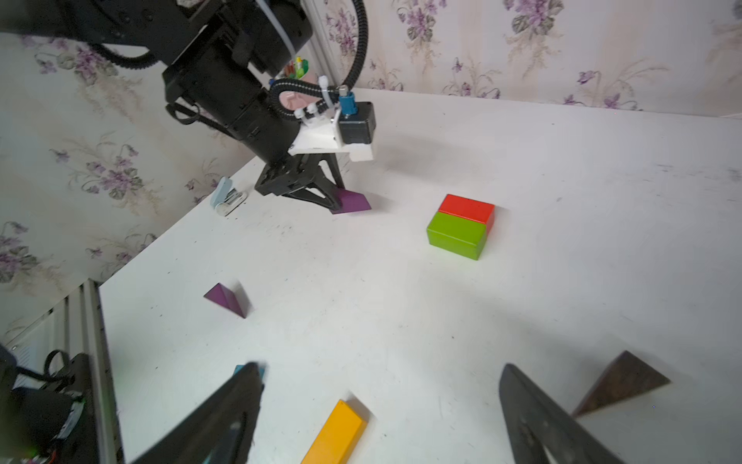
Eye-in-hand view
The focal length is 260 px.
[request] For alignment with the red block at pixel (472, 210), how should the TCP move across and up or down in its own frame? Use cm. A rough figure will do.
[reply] right by 11 cm, then down by 3 cm
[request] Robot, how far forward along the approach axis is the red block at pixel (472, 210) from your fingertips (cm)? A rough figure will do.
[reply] 22 cm
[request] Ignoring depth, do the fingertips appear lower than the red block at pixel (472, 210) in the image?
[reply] yes
